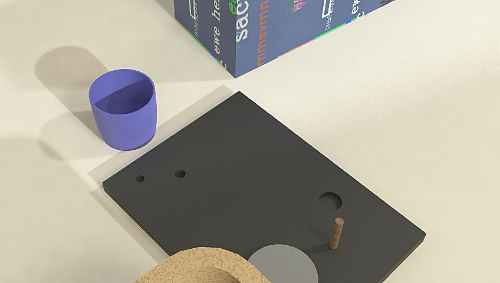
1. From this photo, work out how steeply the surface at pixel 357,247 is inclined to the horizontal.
0 deg.
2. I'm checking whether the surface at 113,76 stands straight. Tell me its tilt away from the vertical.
0 deg.
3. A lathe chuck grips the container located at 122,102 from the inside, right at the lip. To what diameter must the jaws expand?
4 centimetres.
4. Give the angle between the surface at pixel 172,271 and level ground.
0 deg.
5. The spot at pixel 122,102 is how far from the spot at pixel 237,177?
10 centimetres.
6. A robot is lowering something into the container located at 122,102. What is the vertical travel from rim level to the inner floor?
3 centimetres.
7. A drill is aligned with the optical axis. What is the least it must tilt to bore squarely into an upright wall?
50 deg.
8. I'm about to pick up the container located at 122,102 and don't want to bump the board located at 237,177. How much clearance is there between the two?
1 centimetre.
